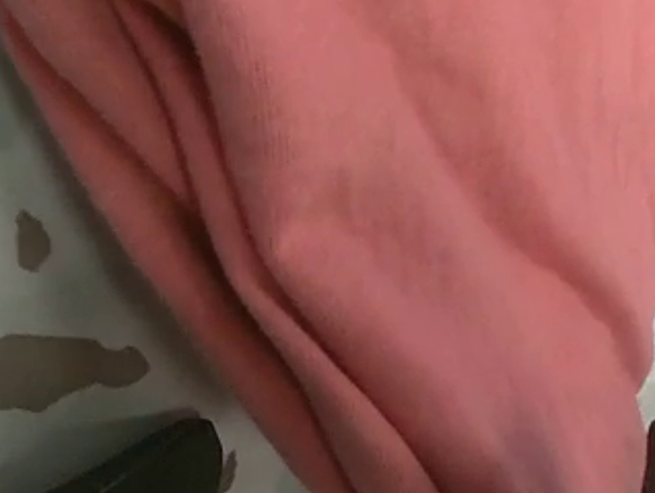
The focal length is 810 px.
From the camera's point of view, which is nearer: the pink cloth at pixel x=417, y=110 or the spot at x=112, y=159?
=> the spot at x=112, y=159
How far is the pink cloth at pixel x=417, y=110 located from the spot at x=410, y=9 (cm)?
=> 1.7cm
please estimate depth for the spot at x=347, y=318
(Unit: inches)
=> 4.6in
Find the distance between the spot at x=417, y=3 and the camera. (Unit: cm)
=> 13.8cm
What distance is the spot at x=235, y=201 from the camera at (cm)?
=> 11.2cm
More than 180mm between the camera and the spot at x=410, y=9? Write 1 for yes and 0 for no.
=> 0
